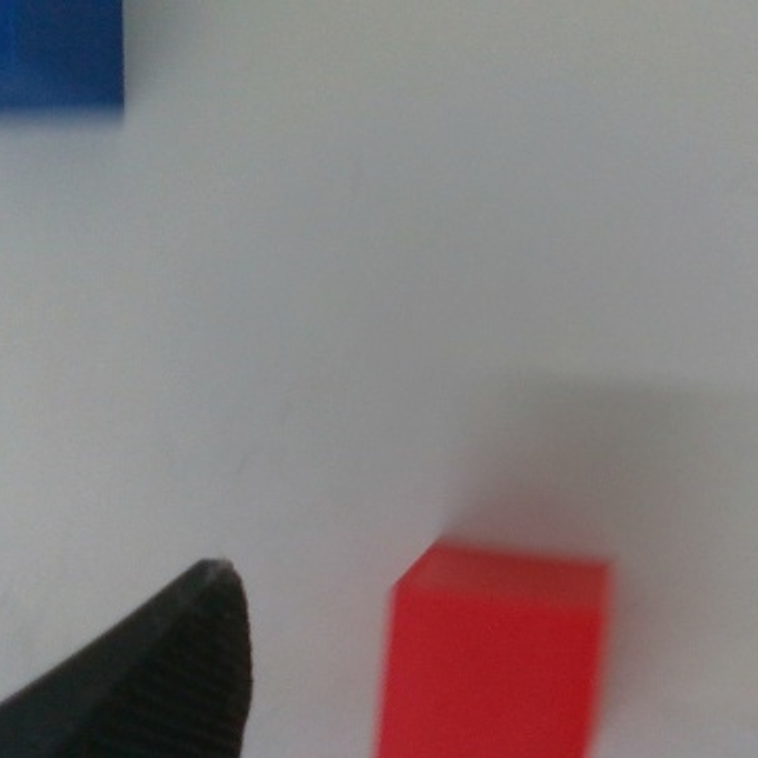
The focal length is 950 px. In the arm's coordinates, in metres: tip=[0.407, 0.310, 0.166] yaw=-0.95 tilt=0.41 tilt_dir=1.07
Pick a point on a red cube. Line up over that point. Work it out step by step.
Red cube: at (497, 611)
Where the gripper would land: (605, 506)
Offset right in the picture ≈ -0.019 m
Offset up in the picture ≈ -0.016 m
Picture right, in the arm's axes = (cos(yaw), sin(yaw)) = (cos(-0.95), sin(-0.95)) = (0.582, -0.813)
Picture up, in the arm's axes = (-sin(yaw), cos(yaw)) = (0.813, 0.582)
Move = offset right · picture right + offset up · picture up = -0.019 · (0.582, -0.813) + (-0.016) · (0.813, 0.582) = (-0.024, 0.006) m
Target = tip + move = (0.407, 0.310) + (-0.024, 0.006) = (0.383, 0.316) m
Distance to move = √((-0.024)² + 0.006²) = 0.025 m
Lined up to begin with (within 0.02 m)? 0.025 ≥ 0.02, so no
